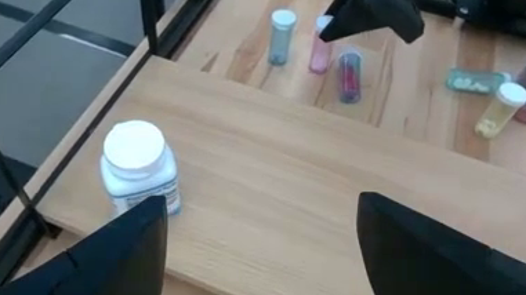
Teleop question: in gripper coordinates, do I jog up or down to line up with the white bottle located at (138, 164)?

To aim directly at the white bottle located at (138, 164), the end effector must shift, in its own frame, down.

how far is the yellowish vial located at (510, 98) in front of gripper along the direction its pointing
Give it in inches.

About 12.5 inches, forward only.

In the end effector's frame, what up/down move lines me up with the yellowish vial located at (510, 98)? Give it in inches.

The gripper's vertical error to the yellowish vial located at (510, 98), expressed in its own frame, is 2.2 inches down.

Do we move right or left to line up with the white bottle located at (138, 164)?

Left.

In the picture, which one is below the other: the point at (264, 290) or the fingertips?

In the picture, the point at (264, 290) is below the fingertips.

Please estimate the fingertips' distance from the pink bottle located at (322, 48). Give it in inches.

The fingertips are 17.1 inches from the pink bottle located at (322, 48).

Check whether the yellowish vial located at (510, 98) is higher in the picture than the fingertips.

Yes.

